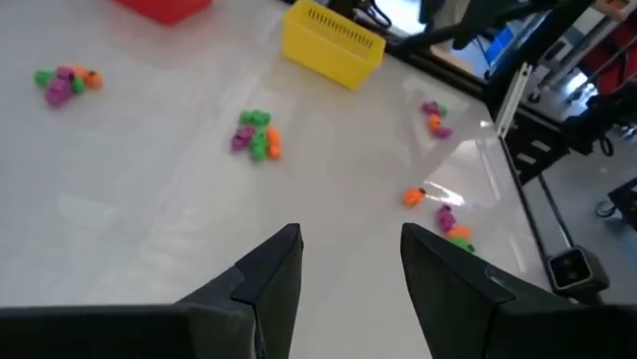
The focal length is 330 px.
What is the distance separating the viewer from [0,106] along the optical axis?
0.857 ft

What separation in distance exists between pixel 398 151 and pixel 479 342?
40.6 cm

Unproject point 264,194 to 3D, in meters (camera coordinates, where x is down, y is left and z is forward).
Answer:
(0.014, 0.051, 0.314)

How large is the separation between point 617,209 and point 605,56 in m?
2.296

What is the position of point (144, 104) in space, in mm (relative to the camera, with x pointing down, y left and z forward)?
(-73, 172, 324)

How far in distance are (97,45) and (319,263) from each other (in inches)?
12.89

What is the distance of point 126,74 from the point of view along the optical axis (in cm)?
34.0

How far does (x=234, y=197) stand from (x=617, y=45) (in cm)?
501.3

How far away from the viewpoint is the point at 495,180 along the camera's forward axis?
20.29 inches

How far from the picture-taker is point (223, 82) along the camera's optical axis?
0.396m

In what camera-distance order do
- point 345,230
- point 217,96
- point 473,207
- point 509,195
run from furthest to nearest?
point 509,195 → point 473,207 → point 217,96 → point 345,230

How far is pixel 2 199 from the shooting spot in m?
0.219

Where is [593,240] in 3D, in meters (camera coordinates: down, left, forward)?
(0.410, -1.842, 2.152)

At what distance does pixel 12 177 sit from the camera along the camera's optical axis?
0.231 metres

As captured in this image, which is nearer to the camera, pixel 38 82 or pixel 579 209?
pixel 38 82

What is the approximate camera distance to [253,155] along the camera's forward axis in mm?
331

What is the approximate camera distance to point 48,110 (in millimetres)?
276

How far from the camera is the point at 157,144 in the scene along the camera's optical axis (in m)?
0.300

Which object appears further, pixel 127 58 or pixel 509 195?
pixel 509 195

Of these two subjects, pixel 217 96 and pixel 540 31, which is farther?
pixel 540 31

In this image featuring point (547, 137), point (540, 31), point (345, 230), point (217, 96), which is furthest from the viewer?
point (547, 137)

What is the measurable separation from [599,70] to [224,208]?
483.9 cm

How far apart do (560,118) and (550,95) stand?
348.2 centimetres
